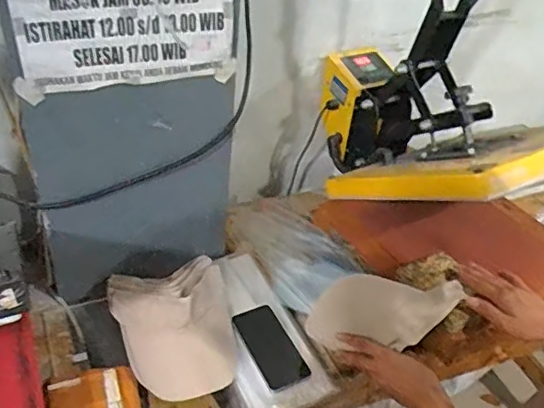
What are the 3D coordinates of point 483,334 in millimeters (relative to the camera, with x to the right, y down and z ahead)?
(341, 211, 934)

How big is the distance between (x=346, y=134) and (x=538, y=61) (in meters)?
0.649

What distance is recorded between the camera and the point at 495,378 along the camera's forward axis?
5.430ft

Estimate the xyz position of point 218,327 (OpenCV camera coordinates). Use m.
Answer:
(-0.088, 0.204, 0.954)

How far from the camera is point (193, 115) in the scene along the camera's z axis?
90.1 cm

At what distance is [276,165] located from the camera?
1356 mm

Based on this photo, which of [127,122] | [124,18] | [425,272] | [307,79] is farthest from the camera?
[307,79]

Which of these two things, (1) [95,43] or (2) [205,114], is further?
(2) [205,114]

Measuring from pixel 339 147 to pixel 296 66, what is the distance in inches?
7.64

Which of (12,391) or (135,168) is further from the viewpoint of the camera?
(135,168)

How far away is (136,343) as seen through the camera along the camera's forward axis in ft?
3.051

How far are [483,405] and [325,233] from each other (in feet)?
3.207

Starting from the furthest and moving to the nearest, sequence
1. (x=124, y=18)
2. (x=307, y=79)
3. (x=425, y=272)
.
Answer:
(x=307, y=79) > (x=425, y=272) > (x=124, y=18)

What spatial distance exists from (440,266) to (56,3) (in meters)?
0.716

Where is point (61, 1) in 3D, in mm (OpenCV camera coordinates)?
(-270, -259, 737)

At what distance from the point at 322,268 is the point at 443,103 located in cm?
40.7

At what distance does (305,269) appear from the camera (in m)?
1.149

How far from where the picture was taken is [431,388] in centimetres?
84.6

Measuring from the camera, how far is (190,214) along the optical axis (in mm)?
1040

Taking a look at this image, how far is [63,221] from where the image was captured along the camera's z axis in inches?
38.90

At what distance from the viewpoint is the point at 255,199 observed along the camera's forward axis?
4.573ft

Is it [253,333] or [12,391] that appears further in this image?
[253,333]

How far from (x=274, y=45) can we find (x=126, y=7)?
1.363 feet
